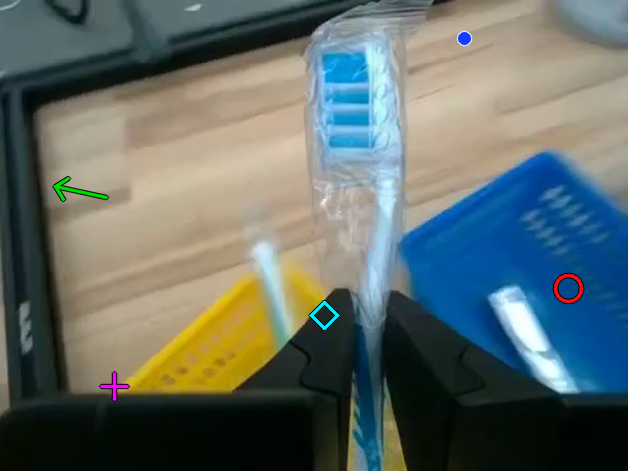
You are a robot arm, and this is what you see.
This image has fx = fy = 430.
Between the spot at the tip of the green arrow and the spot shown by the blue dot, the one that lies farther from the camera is the spot shown by the blue dot.
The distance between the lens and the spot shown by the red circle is twenty-five centimetres.
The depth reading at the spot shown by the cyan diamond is nine centimetres.
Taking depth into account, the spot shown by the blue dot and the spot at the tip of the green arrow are thirty-four centimetres apart.
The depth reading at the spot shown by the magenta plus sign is twenty-four centimetres.
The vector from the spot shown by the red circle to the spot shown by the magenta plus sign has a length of twenty-seven centimetres.
